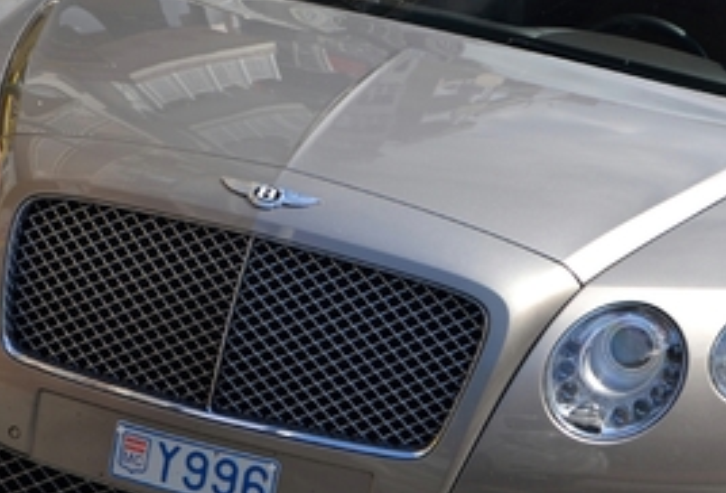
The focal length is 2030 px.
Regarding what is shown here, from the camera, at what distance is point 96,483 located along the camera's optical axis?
11.5ft

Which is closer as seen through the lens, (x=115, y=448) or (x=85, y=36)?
(x=115, y=448)

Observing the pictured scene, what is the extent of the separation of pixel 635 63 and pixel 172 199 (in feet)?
5.57

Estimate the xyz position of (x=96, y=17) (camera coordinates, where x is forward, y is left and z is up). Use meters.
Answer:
(4.38, 0.57, 0.49)

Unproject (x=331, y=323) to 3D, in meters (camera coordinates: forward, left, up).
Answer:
(3.39, 0.05, -0.13)

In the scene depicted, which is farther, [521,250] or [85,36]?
[85,36]

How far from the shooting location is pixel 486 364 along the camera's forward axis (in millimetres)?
3337

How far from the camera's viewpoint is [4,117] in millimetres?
3739

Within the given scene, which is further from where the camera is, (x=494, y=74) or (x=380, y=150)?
(x=494, y=74)

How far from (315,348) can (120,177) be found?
46 centimetres

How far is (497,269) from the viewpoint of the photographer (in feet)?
11.1

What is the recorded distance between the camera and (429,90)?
13.5 ft

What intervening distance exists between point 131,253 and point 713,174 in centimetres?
117

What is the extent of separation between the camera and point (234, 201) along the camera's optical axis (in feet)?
11.3

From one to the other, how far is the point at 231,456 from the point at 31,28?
4.21 ft

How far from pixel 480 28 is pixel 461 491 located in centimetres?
172

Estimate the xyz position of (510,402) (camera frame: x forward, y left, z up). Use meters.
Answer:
(3.34, -0.24, -0.26)

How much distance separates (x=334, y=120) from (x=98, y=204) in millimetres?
512

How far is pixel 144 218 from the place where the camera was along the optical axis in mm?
3486

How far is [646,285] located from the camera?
3.42 meters

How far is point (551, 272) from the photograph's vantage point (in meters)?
3.39
